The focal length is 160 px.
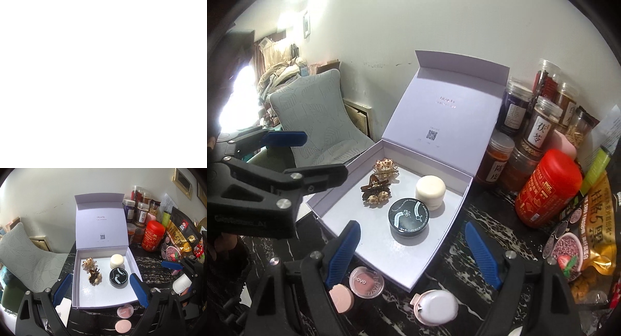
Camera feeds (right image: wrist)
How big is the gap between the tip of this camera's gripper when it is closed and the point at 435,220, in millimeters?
169

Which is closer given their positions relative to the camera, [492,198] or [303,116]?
[492,198]

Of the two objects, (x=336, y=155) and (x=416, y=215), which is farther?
(x=336, y=155)

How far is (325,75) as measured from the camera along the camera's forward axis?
684 millimetres

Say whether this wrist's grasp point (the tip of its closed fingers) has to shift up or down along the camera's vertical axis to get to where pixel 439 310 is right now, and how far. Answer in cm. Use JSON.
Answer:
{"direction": "down", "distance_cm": 12.4}

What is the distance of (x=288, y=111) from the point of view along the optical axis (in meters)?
0.587

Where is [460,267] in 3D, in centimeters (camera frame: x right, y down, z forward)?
(8.1, 14.8, 23.0)

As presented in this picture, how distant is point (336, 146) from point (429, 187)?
0.765 metres

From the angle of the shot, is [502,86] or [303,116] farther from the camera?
[303,116]

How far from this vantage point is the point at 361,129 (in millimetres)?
996

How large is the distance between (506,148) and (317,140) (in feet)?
2.856

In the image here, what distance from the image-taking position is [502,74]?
24.2 cm

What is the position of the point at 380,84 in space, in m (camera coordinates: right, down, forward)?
(-0.160, -0.471, 0.682)

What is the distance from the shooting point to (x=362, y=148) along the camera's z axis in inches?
34.98

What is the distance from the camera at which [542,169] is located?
0.217 meters

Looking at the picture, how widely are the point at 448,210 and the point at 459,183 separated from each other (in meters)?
0.060

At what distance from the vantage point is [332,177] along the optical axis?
4.30 inches

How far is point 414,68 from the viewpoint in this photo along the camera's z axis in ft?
1.659

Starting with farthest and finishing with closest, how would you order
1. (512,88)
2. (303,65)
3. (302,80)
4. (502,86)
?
(303,65) > (302,80) > (502,86) > (512,88)

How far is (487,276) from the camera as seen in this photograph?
0.237 ft

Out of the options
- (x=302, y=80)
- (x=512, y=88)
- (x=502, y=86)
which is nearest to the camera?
(x=512, y=88)

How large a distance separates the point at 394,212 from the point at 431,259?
0.102m

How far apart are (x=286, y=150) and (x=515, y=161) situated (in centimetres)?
110.6

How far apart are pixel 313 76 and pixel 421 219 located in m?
0.980

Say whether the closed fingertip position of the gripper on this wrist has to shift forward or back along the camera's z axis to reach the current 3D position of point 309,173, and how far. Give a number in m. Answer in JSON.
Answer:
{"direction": "back", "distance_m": 0.040}

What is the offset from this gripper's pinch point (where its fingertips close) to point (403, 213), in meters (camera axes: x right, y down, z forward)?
(-0.017, 0.021, 0.130)

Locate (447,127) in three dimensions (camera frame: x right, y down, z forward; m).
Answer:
(0.071, -0.107, 0.308)
